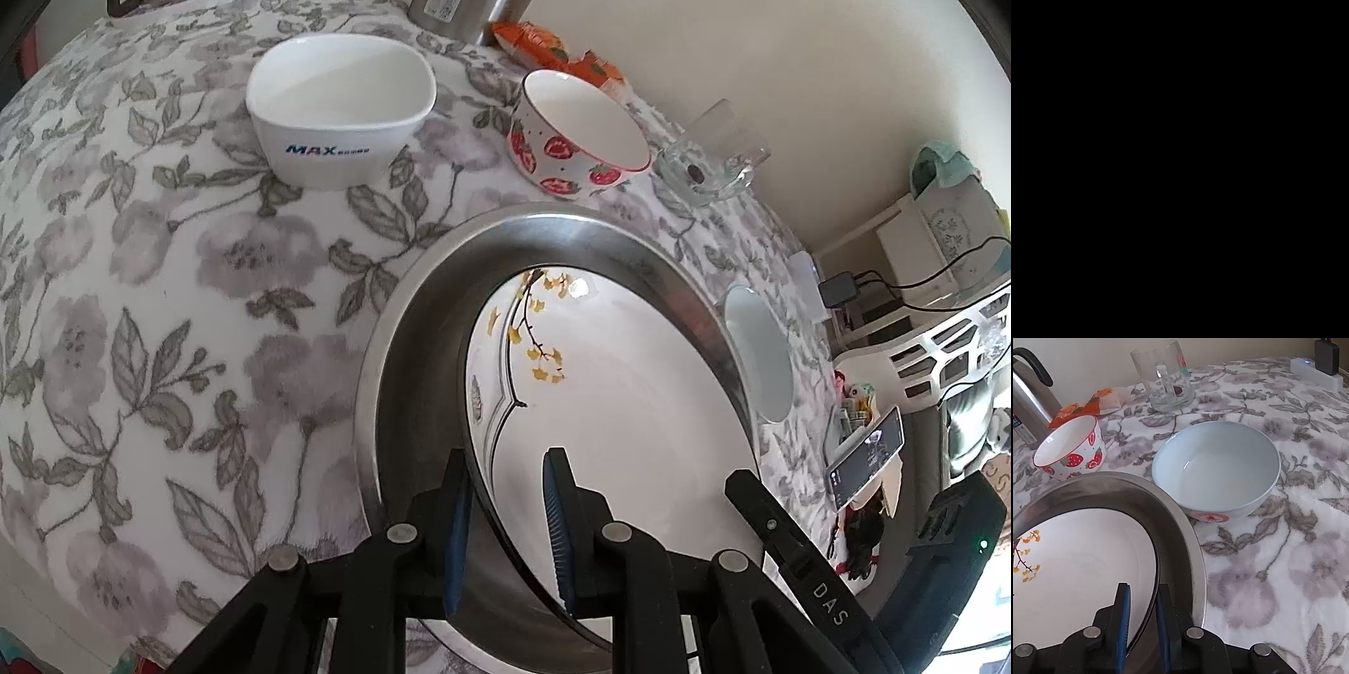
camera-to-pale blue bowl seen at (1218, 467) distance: 221 millimetres
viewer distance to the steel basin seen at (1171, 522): 154 millimetres
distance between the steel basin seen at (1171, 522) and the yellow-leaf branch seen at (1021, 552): 159 millimetres
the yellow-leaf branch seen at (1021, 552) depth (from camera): 179 millimetres
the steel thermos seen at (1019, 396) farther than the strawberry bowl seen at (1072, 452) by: 94 millimetres
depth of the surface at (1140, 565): 149 millimetres
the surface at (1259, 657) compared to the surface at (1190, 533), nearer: the surface at (1259, 657)
